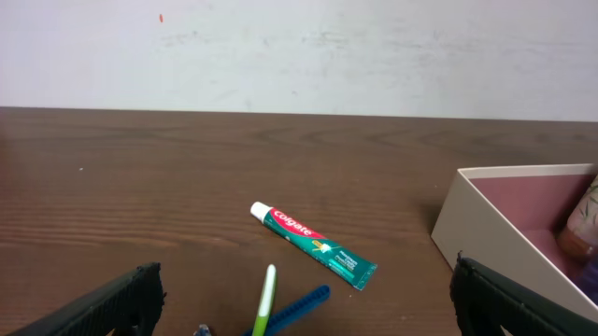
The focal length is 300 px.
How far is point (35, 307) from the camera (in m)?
0.248
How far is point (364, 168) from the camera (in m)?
0.452
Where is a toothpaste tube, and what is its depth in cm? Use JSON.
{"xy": [339, 259], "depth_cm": 28.9}
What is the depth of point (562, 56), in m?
0.571
